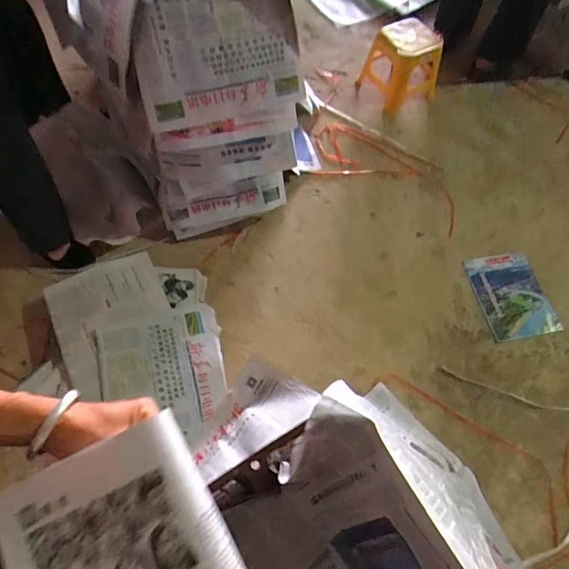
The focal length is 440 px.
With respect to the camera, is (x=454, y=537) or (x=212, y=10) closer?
(x=454, y=537)

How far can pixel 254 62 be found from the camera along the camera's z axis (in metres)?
0.981

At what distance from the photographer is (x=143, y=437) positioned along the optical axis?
35.9 cm

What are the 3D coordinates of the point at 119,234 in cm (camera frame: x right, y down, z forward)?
(-47.4, -14.5, 126.9)

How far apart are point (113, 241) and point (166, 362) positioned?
43.8 cm

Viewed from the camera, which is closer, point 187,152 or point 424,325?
point 187,152

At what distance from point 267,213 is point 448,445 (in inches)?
31.14

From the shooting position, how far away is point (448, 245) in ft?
4.364

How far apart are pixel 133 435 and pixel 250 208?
38.00 inches

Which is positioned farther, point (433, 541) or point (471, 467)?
point (471, 467)

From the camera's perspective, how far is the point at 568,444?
1085 mm

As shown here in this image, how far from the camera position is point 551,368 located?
1.159 metres

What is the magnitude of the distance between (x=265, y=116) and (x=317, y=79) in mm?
692

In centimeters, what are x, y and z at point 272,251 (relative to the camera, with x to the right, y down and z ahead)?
(-3.5, -9.6, 128.9)

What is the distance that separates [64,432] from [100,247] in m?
0.977

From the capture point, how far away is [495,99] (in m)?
1.620

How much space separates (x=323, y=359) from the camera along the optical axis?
46.00 inches

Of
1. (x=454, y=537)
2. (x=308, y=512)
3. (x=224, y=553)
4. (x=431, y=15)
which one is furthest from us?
(x=431, y=15)

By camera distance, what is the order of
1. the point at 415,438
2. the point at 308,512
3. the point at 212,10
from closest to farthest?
the point at 308,512 → the point at 212,10 → the point at 415,438

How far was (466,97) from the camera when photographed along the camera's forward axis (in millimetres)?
1714

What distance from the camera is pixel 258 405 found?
0.803 m

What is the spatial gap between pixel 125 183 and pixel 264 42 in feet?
1.939

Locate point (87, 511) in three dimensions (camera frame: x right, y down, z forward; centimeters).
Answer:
(-15.7, 18.1, 35.2)
